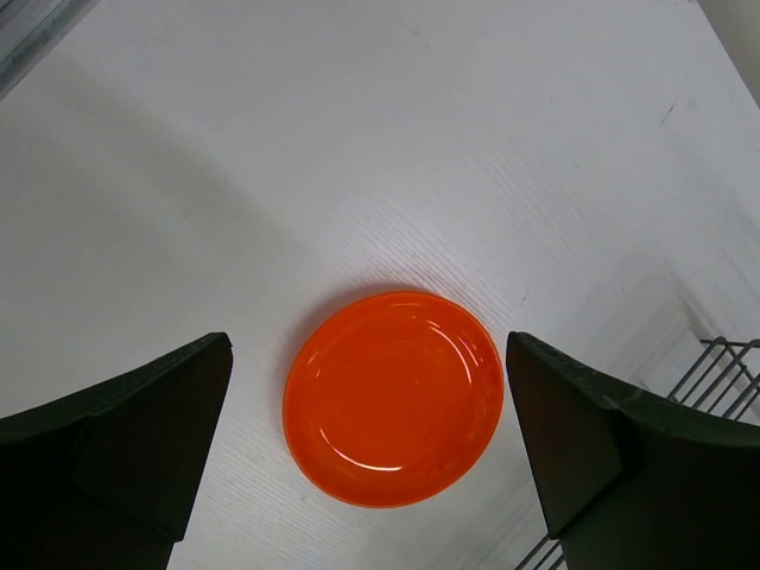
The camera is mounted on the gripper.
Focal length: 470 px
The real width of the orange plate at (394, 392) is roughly 5.9 in.
